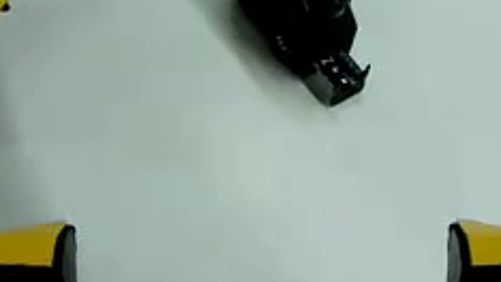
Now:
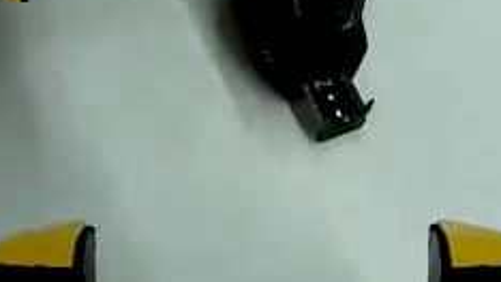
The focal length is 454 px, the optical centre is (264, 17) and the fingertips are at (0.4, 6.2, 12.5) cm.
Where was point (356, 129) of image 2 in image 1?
[358, 91]
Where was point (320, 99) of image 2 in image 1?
[327, 72]
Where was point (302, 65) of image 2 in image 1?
[309, 48]
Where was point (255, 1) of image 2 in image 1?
[264, 4]
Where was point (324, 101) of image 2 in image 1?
[330, 73]
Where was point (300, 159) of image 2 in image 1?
[319, 121]
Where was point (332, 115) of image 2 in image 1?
[339, 83]
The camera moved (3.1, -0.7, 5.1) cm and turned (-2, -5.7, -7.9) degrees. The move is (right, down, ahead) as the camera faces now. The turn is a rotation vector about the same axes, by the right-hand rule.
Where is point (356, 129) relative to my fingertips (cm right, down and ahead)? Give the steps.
In image 1: (358, 91)
Lens distortion: small
With the camera's turn undone = (358, 91) rotated by (2, 5.7, 7.9) degrees = (395, 92)
Parallax in x = 395 − 356 = 39 px
Pixels from centre = 395 − 264 = 131 px
Depth = (focal length × move right − pixels from centre × move ahead) / parallax = (454 × 3.1 − 131 × 5.1) / 39 = (1407.4 − 668.1) / 39 = 739.3 / 39 = 19.0 cm
Right of the camera ≈ 4.0 cm
Down from the camera ≈ 4.9 cm
From the fingertips = (right, down, depth) − fingertips = (4.0, 4.9, 19.0) − (0.4, 6.2, 12.5) = (3.6, -1.3, 6.5) cm
Between the fingers? no
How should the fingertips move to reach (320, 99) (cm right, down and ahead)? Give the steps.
In image 1: (327, 72)
Lens distortion: small
With the camera's turn undone = (327, 72) rotated by (2, 5.7, 7.9) degrees = (366, 68)
Parallax in x = 366 − 320 = 46 px
Pixels from centre = 366 − 264 = 102 px
Depth = (focal length × move right − pixels from centre × move ahead) / parallax = (454 × 3.1 − 102 × 5.1) / 46 = (1407.4 − 520.2) / 46 = 887.2 / 46 = 19.3 cm
Right of the camera = (x − centre x) × depth / focal length = (320 − 264) × 19.3 / 454 = 2.4 cm
Down from the camera = (y − centre y) × depth / focal length = (99 − 17) × 19.3 / 454 = 3.5 cm
From the fingertips = (right, down, depth) − fingertips = (2.4, 3.5, 19.3) − (0.4, 6.2, 12.5) = (2.0, -2.7, 6.8) cm
Between the fingers? no
